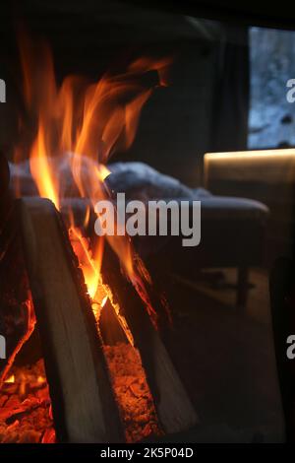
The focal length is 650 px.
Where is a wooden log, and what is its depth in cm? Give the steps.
Pixel: (67, 330)
Edges: (33, 198), (94, 440)
Span in the image = sqrt((94 - 33)**2 + (440 - 198)**2) = 250 px
Physical span ~ 27.0 cm
Distance from the camera = focal length * physical span / span in the image = 650 * 27.0 / 250 = 70.2 cm
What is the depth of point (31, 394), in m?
0.750
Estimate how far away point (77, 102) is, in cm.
80.1
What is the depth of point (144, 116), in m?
0.841
